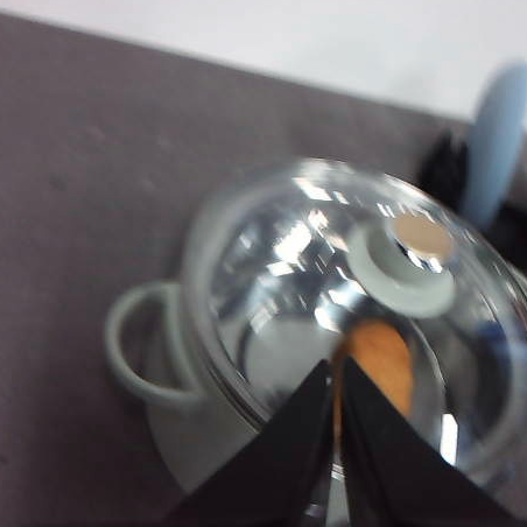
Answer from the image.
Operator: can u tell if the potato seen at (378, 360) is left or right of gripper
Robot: right
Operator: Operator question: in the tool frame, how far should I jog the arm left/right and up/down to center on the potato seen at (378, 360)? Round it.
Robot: right by 3 cm; down by 12 cm
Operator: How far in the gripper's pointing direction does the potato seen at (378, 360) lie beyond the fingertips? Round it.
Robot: approximately 19 cm
